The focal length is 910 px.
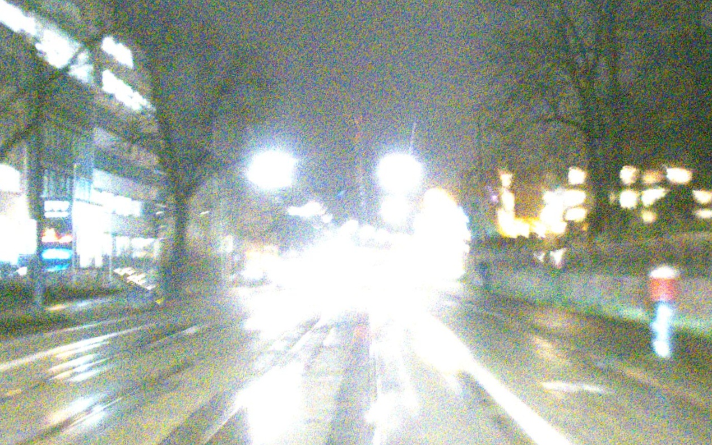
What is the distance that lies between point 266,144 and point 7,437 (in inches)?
1286

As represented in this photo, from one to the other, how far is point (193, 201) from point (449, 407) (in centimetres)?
3526

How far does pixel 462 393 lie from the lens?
10868 millimetres

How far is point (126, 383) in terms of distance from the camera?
1221 centimetres

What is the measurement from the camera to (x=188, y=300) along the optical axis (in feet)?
139

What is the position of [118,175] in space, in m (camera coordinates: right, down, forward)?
(-19.96, -3.73, 77.23)

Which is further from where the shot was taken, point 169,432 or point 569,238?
point 569,238

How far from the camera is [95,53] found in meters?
25.2

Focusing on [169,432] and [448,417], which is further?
[448,417]

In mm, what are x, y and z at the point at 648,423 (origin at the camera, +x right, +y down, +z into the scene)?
(2898, 1899, 8796)

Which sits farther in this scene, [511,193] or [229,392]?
[511,193]

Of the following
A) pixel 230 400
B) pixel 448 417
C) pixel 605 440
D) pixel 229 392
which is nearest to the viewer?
pixel 605 440

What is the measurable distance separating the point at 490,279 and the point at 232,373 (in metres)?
34.8

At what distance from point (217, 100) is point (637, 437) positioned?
38053 mm

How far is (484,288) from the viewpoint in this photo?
1837 inches

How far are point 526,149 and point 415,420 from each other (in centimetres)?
3781

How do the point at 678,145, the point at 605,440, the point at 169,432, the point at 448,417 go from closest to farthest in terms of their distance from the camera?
the point at 605,440
the point at 169,432
the point at 448,417
the point at 678,145

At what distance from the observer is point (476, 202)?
190 feet

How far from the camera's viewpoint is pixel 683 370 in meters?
12.7

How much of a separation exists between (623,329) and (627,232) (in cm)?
481

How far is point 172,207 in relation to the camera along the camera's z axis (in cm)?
4349

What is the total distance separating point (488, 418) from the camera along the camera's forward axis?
8.75m

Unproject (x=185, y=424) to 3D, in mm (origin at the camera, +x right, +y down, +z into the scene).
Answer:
(-1664, 1875, 8843)
